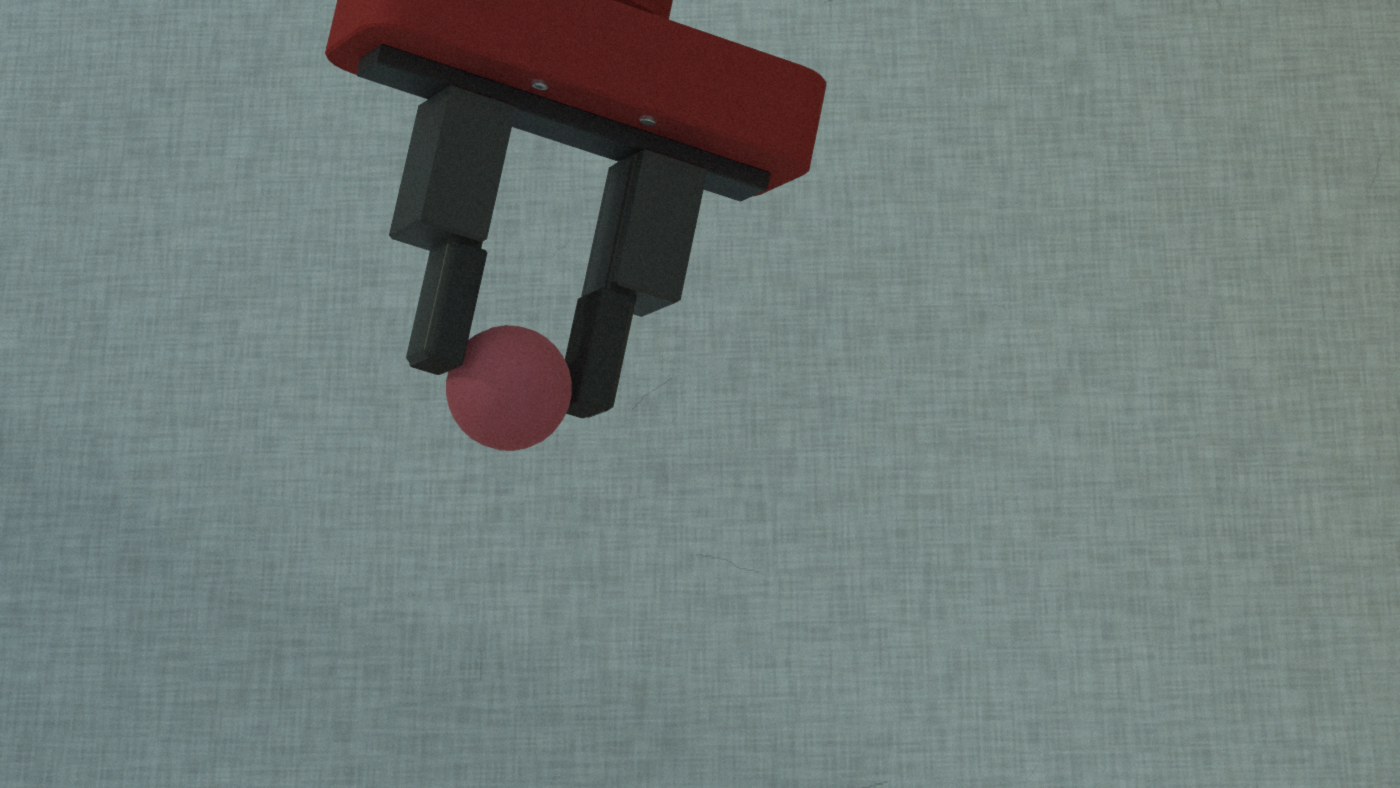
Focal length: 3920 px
How much distance separates the camera from the point at (454, 124)?
Options: 1103 millimeters | 680 millimeters | 419 millimeters | 258 millimeters
1103 millimeters
What's the range from the camera to the point at (998, 438)?
Options: 488 millimeters | 1315 millimeters | 2159 millimeters | 801 millimeters
1315 millimeters
How far does the ball @ (509, 388) sit from the point at (998, 438)?
Options: 134 millimeters | 67 millimeters | 269 millimeters
269 millimeters
which is deeper the point at (462, 143) or the point at (38, 363)
Options: the point at (38, 363) | the point at (462, 143)
the point at (38, 363)
quick q: the ball @ (509, 388) under 500 millimeters from the cam?
Options: No | Yes
No
Which is closer to where the photo was taken from, the point at (649, 319) or the point at (560, 393)?
Options: the point at (560, 393) | the point at (649, 319)
the point at (560, 393)
